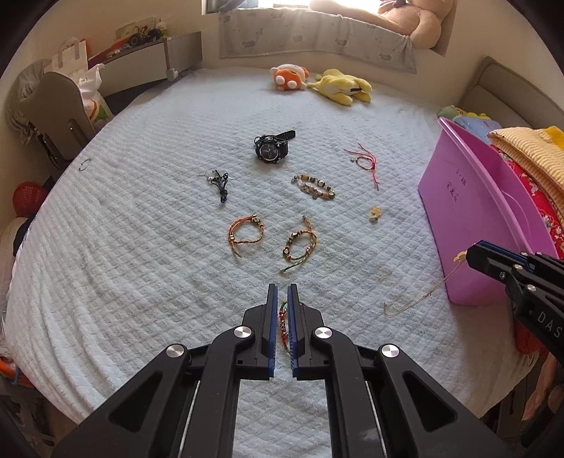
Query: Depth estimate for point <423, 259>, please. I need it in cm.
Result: It's about 32.7 centimeters away.
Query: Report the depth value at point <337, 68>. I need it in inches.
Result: 37.6 inches or so.
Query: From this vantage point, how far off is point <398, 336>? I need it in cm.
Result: Close to 25.2 centimeters.
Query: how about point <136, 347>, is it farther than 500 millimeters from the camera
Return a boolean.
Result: false
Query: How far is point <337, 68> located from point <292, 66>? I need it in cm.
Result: Best guess: 46.1 centimeters.
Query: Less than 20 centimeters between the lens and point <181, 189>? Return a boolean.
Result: false
